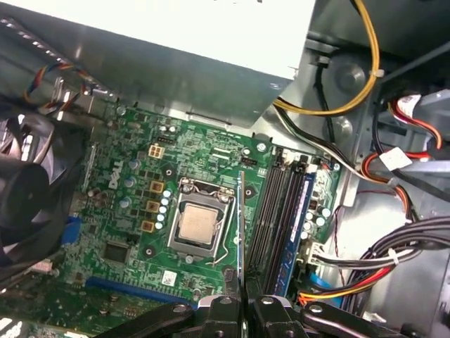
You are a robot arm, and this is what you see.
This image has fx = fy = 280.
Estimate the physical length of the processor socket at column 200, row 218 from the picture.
Approximately 2.6 inches.
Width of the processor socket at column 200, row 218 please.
Approximately 1.8 inches.
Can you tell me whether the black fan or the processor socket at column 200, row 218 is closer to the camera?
The black fan.
